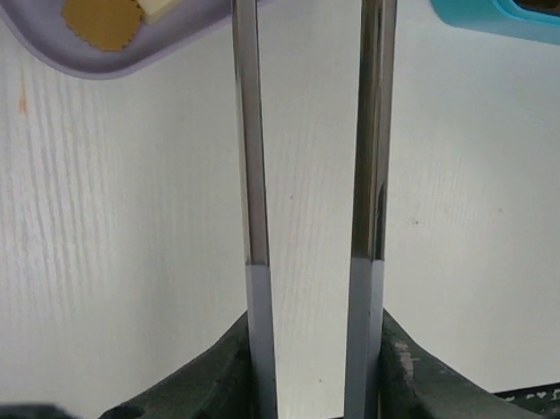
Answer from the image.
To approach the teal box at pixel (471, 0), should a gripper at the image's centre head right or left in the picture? right
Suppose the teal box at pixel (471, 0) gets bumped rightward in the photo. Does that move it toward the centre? no
